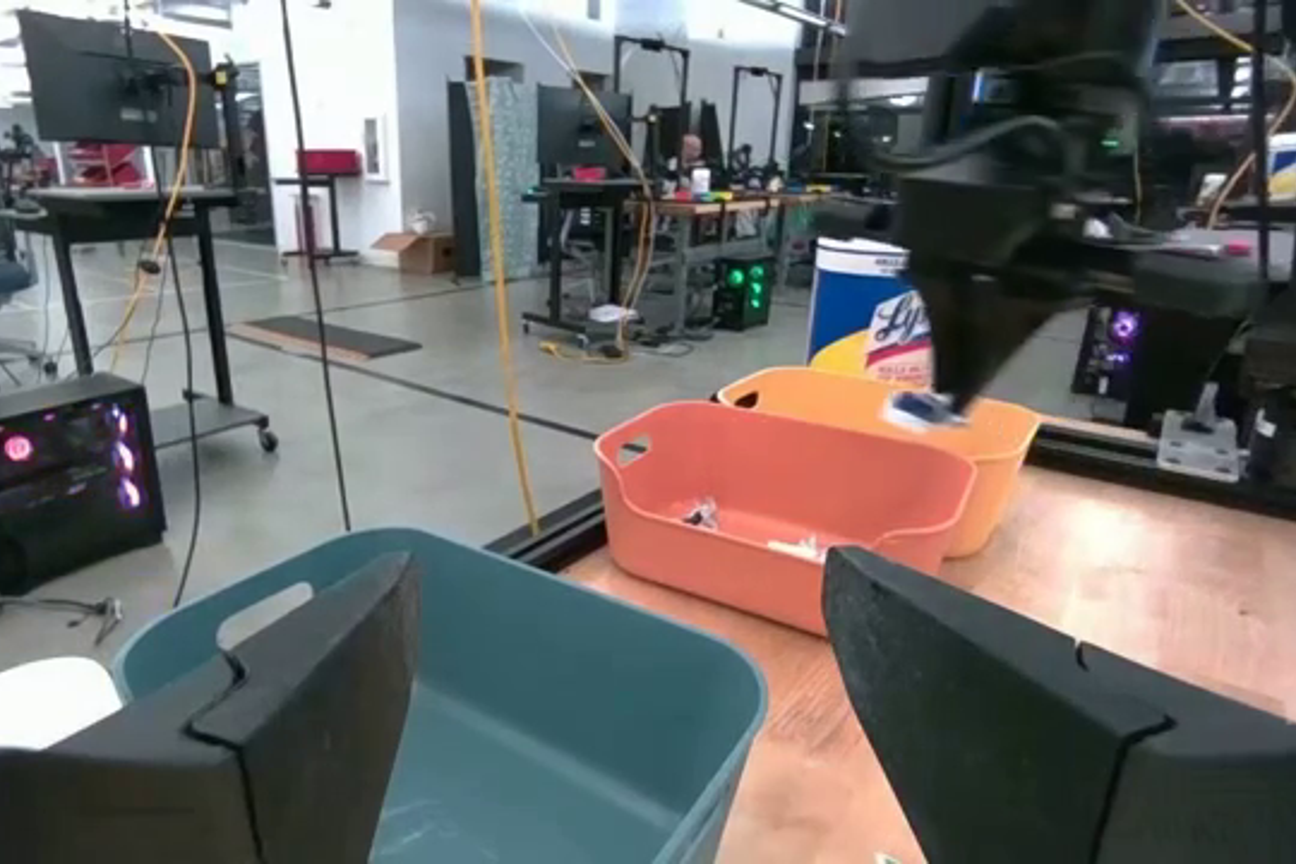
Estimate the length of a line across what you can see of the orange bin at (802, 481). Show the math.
Real size ≈ 19.3 cm
Edge pixels: (602, 485), (943, 553)
Size in pixels = √((943 - 602)² + (553 - 485)²) = 348 px
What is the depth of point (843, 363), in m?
0.61
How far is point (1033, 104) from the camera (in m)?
0.32
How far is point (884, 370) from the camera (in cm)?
60.9
